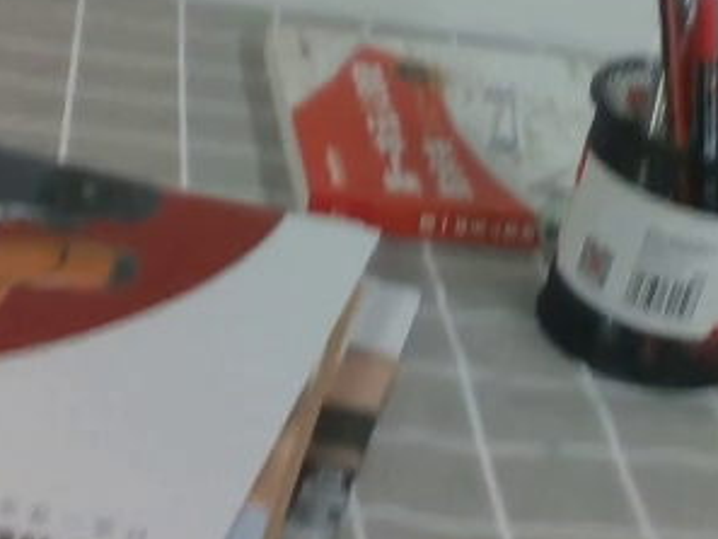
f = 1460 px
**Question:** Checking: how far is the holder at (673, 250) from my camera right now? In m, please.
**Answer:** I'd estimate 0.511 metres.

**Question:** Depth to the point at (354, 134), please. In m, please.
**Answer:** Its depth is about 0.644 metres.

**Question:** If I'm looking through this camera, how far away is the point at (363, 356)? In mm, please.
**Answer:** Roughly 524 millimetres from the viewpoint.

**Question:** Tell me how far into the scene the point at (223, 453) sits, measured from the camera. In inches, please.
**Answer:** 17.4 inches.

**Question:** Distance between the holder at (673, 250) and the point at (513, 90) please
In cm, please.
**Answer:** Looks like 22.7 centimetres.

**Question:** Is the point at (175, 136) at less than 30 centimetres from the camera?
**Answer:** No

